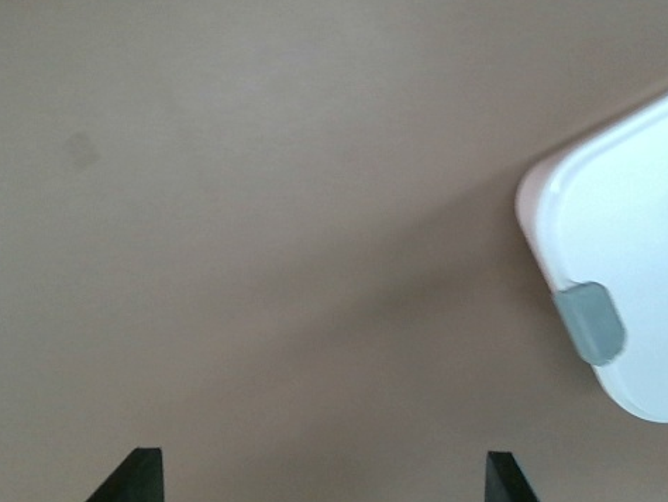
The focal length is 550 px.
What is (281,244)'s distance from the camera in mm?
530

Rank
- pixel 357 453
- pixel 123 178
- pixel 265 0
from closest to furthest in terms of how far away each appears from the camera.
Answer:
1. pixel 265 0
2. pixel 123 178
3. pixel 357 453

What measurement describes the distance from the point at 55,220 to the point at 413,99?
35.3 centimetres

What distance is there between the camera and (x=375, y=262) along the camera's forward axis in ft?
1.754

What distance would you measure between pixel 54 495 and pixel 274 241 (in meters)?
0.363

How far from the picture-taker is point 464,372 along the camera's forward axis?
0.561m

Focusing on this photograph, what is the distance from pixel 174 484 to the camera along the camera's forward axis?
58.4 cm

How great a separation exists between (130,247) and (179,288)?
60 millimetres

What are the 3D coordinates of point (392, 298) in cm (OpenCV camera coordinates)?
(5.9, 4.7, 54.3)

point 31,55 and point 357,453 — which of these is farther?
point 357,453

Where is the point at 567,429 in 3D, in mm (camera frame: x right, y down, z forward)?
(253, 194, 576)

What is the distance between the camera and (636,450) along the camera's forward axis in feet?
1.906

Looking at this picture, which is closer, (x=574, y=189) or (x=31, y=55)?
(x=574, y=189)

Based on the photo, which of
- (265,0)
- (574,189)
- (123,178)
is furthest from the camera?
(123,178)

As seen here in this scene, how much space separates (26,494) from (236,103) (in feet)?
1.523

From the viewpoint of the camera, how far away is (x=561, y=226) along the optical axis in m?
0.384

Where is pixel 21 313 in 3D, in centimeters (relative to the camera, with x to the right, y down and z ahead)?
(-30.4, 6.1, 54.3)

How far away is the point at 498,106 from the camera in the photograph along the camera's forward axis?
19.80 inches

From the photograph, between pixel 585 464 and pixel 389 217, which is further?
pixel 585 464

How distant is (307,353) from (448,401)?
157 millimetres

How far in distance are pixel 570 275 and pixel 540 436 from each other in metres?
0.267

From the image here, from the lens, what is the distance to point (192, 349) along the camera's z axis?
552 mm

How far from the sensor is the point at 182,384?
22.06 inches
